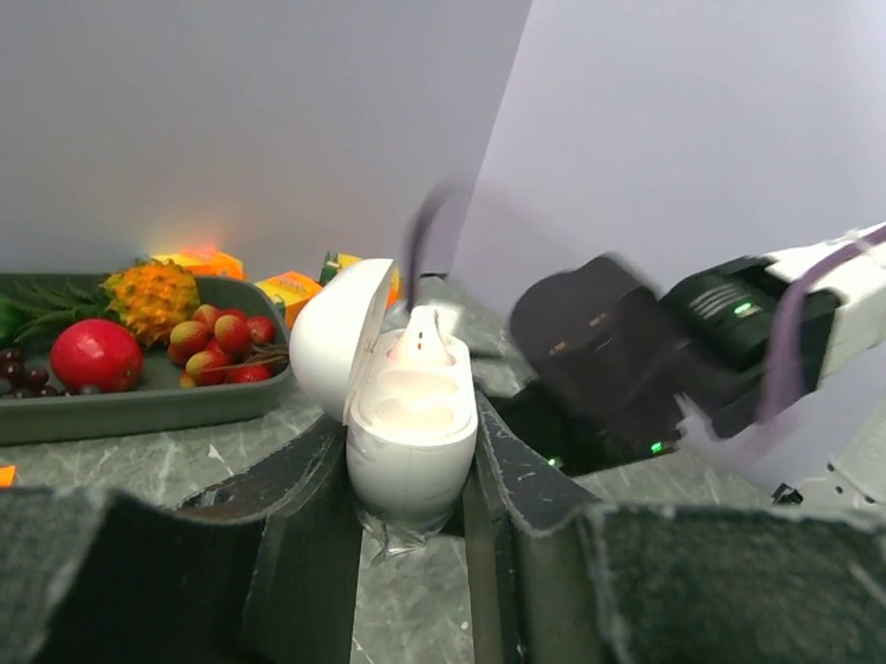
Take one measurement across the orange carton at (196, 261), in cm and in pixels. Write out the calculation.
True span: about 11.9 cm
Endpoints: (154, 257), (242, 266)
Span in the image = sqrt((242 - 154)^2 + (266 - 257)^2) = 88 px
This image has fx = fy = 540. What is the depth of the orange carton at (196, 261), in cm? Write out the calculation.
Depth = focal length * true span / span in the image = 540 * 11.9 / 88 = 73.0 cm
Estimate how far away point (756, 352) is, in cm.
26.3
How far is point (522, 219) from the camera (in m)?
1.01
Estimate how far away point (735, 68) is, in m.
0.73
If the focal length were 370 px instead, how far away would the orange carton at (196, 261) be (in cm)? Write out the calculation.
Depth = focal length * true span / span in the image = 370 * 11.9 / 88 = 50.0 cm
